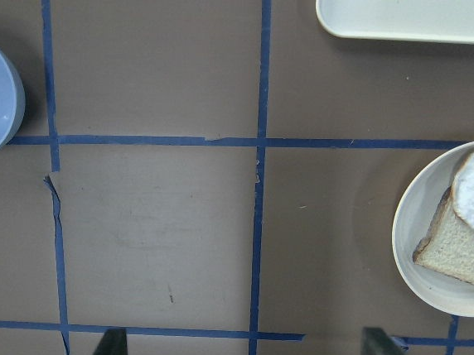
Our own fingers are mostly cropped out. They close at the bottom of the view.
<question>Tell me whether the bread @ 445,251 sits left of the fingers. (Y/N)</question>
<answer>N.</answer>
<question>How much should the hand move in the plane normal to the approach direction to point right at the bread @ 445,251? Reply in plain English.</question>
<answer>You'd move 248 millimeters right and 31 millimeters down.</answer>
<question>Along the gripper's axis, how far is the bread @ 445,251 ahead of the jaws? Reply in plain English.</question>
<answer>I'd say 269 millimeters.</answer>
